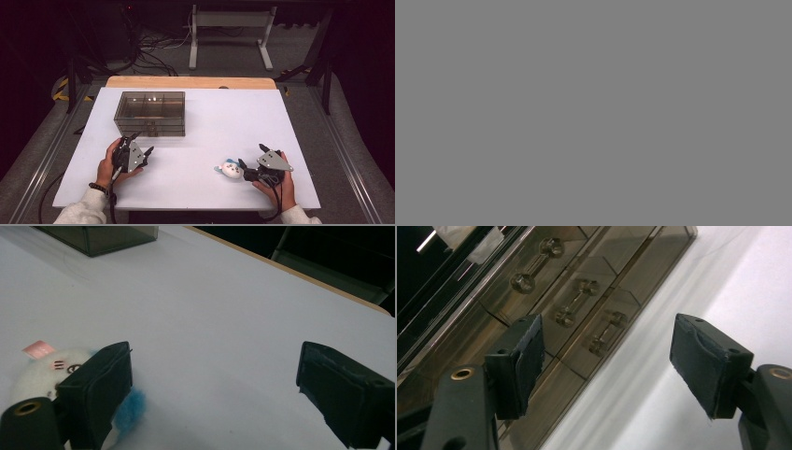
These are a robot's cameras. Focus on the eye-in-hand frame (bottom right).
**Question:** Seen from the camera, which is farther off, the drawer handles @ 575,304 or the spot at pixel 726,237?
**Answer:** The spot at pixel 726,237.

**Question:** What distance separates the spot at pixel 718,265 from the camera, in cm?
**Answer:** 16.1 cm.

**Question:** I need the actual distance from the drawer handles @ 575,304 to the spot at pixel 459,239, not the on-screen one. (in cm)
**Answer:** 113.2 cm.

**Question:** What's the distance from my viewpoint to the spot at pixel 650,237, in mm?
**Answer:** 162 mm.

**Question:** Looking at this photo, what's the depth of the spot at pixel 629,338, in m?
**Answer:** 0.175 m.

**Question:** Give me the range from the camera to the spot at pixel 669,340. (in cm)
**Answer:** 15.1 cm.

